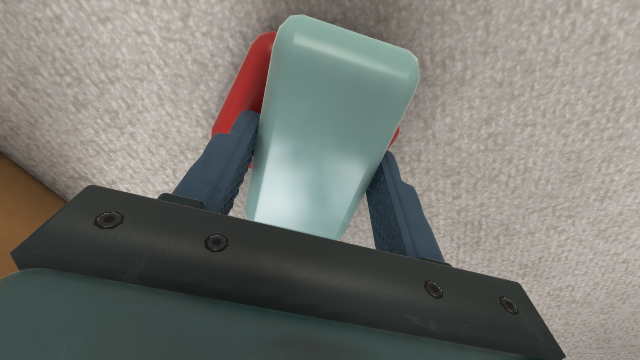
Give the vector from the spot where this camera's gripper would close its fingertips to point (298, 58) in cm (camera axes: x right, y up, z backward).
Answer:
(-0.6, 2.6, 5.1)

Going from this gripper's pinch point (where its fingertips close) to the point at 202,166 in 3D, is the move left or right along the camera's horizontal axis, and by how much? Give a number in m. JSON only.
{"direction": "left", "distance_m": 0.038}

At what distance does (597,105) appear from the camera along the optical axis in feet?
0.515

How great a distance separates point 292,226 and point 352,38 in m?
0.095

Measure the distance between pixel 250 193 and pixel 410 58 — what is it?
9.5 cm

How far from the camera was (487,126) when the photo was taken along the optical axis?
16.6 centimetres

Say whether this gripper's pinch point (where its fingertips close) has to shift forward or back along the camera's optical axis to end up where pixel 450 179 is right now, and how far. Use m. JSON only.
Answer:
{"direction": "forward", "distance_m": 0.037}

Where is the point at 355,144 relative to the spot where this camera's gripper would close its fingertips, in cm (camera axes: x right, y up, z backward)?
(1.7, -0.3, 3.1)

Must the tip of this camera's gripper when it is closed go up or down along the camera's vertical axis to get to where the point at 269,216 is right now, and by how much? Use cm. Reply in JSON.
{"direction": "down", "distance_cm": 3.7}

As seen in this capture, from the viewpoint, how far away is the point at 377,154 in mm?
125

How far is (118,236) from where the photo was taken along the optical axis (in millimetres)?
53

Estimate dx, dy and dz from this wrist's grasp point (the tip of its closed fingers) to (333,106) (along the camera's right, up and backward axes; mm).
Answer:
(7, 11, 41)

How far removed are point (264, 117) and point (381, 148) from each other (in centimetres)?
5.2

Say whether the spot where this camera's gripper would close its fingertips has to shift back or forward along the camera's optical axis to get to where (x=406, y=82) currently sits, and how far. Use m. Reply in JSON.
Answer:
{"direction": "back", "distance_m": 0.046}

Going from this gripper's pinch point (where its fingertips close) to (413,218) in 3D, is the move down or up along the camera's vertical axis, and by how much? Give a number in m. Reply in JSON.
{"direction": "down", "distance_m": 0.033}

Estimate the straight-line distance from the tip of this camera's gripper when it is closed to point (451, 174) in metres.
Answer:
0.097

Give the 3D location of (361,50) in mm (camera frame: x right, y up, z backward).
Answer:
(15, 47, -103)

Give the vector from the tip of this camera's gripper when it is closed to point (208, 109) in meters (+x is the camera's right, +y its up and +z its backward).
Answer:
(-0.063, 0.023, -0.012)

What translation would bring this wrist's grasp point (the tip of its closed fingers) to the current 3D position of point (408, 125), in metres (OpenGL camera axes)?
(0.055, 0.014, -0.015)

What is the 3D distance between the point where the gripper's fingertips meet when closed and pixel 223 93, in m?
0.061
